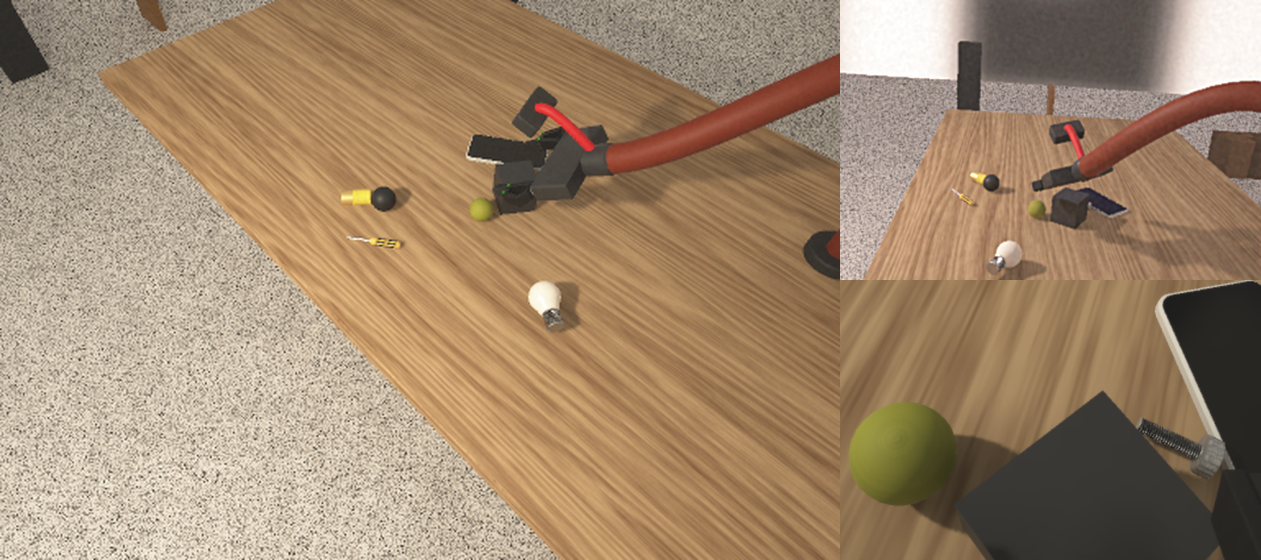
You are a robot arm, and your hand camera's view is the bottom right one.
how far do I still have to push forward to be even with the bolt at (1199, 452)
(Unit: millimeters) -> 81 mm.
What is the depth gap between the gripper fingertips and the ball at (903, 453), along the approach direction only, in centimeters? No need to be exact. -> 5 cm.
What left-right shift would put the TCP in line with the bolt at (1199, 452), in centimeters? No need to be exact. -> Right 7 cm.
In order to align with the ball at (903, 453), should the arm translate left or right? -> Left.
